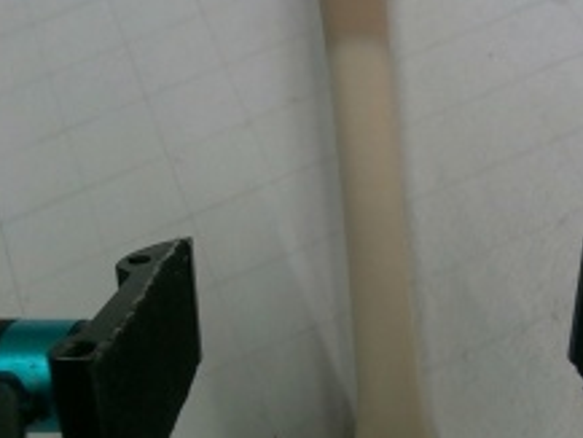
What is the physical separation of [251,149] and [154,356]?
8.6 centimetres

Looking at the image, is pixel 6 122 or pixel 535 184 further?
pixel 6 122

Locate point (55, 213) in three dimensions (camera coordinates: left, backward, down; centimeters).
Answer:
(6.2, -15.7, -0.1)

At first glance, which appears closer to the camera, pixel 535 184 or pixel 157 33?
pixel 535 184

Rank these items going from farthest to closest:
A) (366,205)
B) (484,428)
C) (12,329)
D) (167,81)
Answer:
(167,81) → (366,205) → (484,428) → (12,329)

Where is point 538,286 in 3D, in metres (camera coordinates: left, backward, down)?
(-0.059, -0.135, 0.016)

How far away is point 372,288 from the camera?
14.0 centimetres

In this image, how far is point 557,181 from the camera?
143mm

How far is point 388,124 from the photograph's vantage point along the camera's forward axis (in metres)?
0.154

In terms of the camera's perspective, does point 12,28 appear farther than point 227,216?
Yes

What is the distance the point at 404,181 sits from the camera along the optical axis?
14.8 cm

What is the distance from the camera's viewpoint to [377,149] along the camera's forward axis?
0.152 metres

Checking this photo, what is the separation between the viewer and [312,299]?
14.1 cm

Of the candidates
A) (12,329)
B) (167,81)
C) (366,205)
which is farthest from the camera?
(167,81)

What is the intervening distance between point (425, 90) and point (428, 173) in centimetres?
2.4

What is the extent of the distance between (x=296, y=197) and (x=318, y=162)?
0.036 feet

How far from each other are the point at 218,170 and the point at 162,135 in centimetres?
2.0

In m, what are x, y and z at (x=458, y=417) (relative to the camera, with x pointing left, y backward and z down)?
(-0.037, -0.127, 0.045)

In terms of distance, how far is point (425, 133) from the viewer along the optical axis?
0.152m

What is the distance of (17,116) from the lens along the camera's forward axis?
0.556 feet

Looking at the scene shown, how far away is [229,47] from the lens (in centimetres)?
16.9

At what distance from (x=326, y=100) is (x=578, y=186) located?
6.9cm

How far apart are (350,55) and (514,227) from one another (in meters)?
0.065
